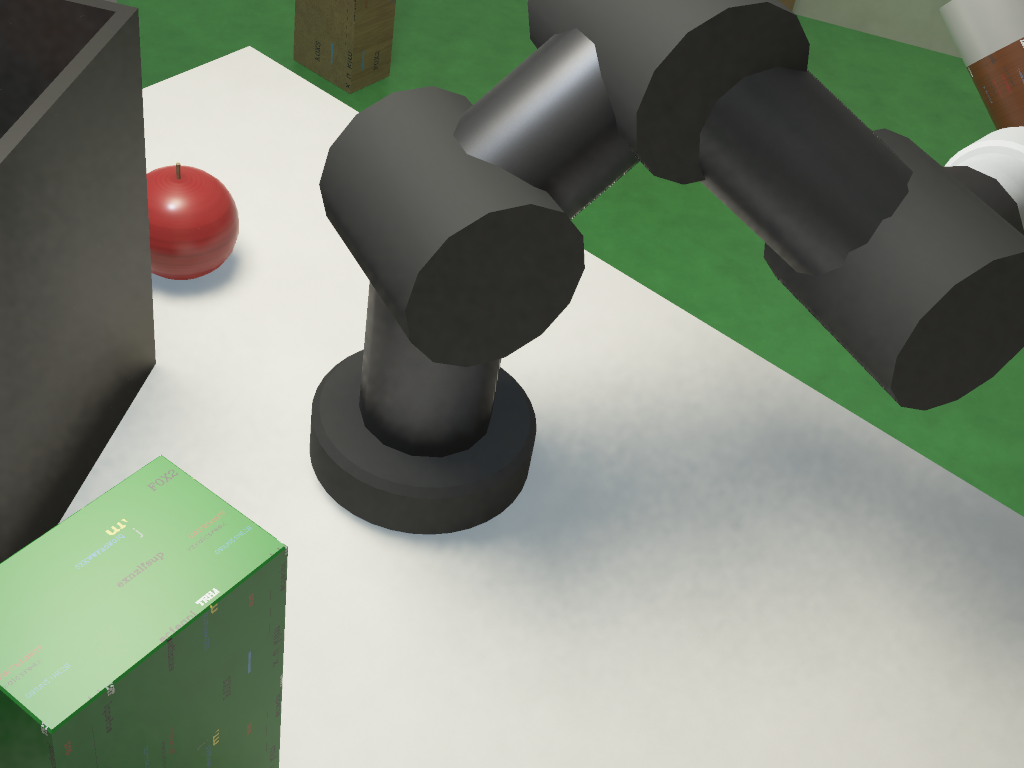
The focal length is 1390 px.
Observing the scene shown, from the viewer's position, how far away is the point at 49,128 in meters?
0.574

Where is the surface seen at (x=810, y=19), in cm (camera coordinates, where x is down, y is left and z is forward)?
(-78.6, -64.4, 301.0)

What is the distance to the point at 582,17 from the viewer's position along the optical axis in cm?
62.0

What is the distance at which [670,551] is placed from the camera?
734mm

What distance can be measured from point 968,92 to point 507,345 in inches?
97.24

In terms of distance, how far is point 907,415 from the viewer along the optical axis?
6.869ft

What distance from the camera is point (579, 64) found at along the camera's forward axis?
615mm

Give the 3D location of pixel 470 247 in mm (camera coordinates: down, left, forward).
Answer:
(-59, 18, 600)

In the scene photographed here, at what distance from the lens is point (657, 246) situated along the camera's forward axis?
91.48 inches

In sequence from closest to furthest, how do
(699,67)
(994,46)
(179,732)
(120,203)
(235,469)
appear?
(179,732)
(699,67)
(120,203)
(235,469)
(994,46)

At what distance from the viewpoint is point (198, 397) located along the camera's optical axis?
0.770 m

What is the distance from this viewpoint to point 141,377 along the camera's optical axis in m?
0.766

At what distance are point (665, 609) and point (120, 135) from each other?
0.352m

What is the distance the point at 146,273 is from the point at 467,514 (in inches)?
8.33

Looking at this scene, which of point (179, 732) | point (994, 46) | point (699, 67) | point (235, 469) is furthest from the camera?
point (994, 46)

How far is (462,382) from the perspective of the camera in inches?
26.82

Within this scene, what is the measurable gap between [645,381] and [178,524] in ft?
1.326

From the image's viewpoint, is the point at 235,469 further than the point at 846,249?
Yes

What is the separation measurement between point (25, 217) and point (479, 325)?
0.200 m

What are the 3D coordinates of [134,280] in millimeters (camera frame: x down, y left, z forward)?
(-53, 194, 718)

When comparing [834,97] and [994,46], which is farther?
[994,46]

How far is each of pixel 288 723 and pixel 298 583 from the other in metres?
0.080
